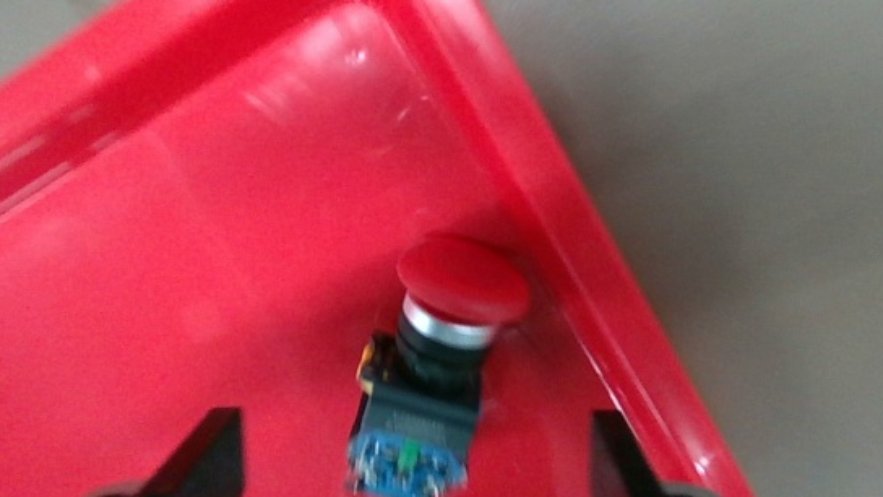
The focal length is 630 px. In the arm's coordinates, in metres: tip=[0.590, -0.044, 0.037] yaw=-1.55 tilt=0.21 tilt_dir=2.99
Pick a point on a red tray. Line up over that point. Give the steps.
Red tray: at (180, 207)
Spot straight below the gripper: (424, 385)
Gap right in the image ~ -0.077 m
Gap up in the image ~ 0.048 m
Image right, in the arm's axes = (cos(yaw), sin(yaw)) = (cos(-1.55), sin(-1.55)) = (0.021, -1.000)
Image up, in the arm's axes = (-sin(yaw), cos(yaw)) = (1.000, 0.021)
Move = gap right * image right + gap up * image up = -0.077 * (0.021, -1.000) + 0.048 * (1.000, 0.021) = (0.046, 0.078) m
Target = tip + move = (0.590, -0.044) + (0.046, 0.078) = (0.636, 0.034) m
Length of the move = sqrt(0.046**2 + 0.078**2) = 0.091 m
Lined up to begin with (within 0.02 m)? 0.091 >= 0.02, so no
